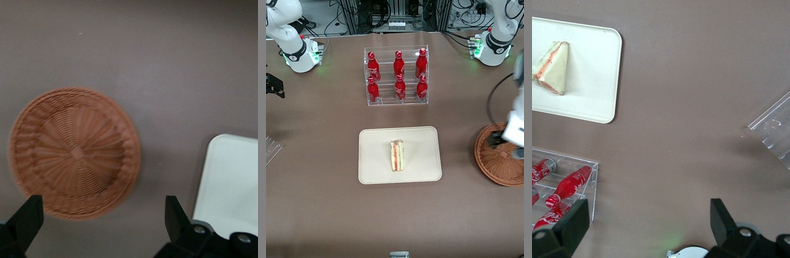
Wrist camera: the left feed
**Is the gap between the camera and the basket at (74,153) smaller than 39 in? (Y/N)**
Y

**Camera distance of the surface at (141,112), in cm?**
~48.9 cm

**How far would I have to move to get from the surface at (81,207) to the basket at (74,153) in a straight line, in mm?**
~125 mm

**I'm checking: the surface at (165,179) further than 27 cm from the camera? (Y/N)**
Y

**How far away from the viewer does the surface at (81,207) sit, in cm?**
~46.7 cm

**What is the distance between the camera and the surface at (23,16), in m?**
~0.485 m

